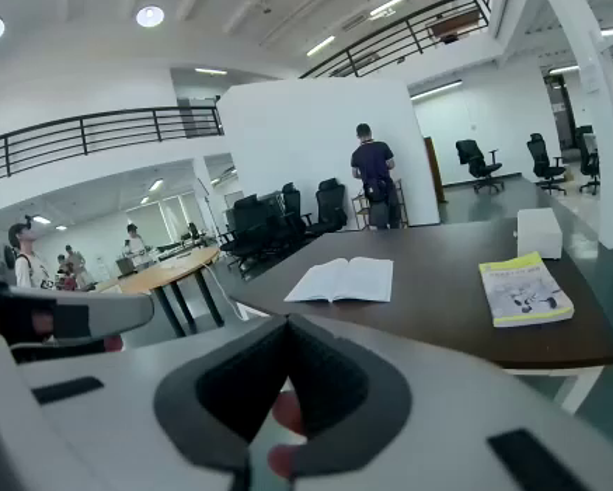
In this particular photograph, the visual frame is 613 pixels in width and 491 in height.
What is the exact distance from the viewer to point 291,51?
592.8cm

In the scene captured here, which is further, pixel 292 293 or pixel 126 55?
pixel 126 55

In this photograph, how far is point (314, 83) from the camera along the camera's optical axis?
2798 millimetres

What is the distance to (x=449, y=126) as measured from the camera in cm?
396.9

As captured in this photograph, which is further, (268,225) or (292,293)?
(268,225)

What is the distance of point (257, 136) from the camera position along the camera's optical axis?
12.578ft

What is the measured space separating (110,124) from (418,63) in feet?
19.866

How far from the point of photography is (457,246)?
0.738m

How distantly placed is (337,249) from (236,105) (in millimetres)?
4408

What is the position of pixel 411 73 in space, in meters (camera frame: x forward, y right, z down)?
(2.991, 2.078, -3.146)

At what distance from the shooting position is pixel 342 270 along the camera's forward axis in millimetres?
839

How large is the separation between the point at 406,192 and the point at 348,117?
1.408 m

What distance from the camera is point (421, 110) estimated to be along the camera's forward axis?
13.639 ft

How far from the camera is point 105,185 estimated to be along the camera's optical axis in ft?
10.198

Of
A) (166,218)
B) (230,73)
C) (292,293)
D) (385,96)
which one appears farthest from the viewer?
(166,218)

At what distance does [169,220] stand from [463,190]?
9.196m

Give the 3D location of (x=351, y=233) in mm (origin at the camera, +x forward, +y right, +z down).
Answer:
(1284, 276, -70)

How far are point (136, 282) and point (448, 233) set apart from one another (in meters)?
2.302

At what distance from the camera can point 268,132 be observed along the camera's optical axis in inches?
143.45

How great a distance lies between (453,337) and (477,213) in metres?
3.352

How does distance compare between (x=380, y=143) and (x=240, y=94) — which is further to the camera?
(x=240, y=94)

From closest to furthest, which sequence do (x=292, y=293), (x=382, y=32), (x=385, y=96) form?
(x=292, y=293)
(x=385, y=96)
(x=382, y=32)

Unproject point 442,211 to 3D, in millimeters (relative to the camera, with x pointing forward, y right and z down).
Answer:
(3357, 2398, -541)
